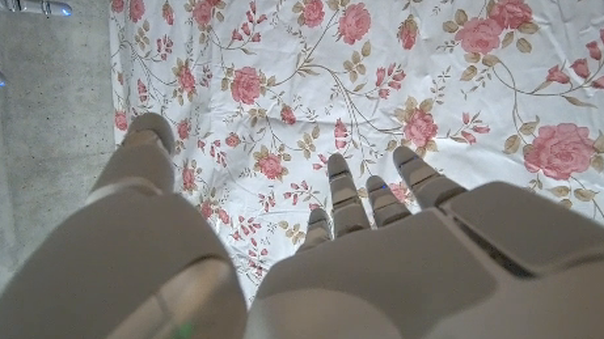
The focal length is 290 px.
Of the surface at (188, 12) and the surface at (54, 153), which one is farther from the camera?
surface at (54, 153)
Please tell me the depth of the surface at (435, 4) as seen from the camera. (in cm) Leave out the unit.
45.7
Is the surface at (588, 174) further away from the camera than the surface at (341, 115)? (Y/N)
N
Tell me how far into the scene the surface at (526, 138) sits, measured from the camera. (in cm) Leave out the unit.
43.9
